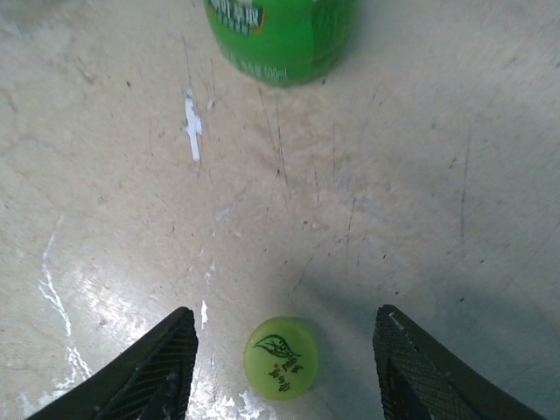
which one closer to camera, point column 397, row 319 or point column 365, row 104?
point column 397, row 319

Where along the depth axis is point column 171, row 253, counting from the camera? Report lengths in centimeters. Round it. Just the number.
15

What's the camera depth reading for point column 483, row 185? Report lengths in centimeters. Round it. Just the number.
15

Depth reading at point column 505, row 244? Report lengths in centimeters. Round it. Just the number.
15

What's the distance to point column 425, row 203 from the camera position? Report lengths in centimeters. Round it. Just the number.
15

